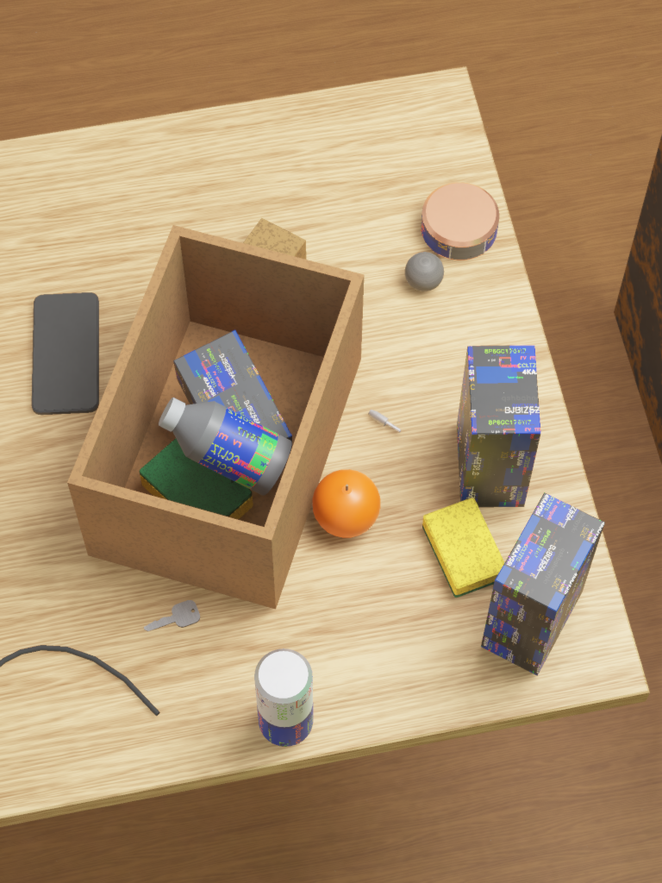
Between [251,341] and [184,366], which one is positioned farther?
[251,341]

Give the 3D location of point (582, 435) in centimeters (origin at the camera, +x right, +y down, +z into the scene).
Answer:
(36.5, -0.8, 269.2)

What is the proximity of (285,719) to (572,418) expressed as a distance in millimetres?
1106

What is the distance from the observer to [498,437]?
1.766 metres

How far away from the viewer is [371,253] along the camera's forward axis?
6.716 ft

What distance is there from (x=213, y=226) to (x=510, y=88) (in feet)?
3.470

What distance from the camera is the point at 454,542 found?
1.859 m

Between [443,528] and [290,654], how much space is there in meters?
0.254

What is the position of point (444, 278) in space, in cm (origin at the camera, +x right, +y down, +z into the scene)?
(12.4, -17.8, 203.2)

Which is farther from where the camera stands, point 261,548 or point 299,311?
point 299,311

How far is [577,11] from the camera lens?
304.8cm

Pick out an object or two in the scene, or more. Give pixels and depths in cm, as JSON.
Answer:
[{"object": "ball", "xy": [424, 272], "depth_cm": 199.0}, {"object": "can", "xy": [459, 221], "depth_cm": 202.5}]

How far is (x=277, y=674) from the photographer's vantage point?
1.682 m

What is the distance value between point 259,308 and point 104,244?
0.739 feet

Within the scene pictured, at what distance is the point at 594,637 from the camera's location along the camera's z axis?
1843 mm

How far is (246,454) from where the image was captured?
1752mm

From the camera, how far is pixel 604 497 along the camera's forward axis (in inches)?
104.24

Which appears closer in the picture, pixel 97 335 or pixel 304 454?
pixel 304 454
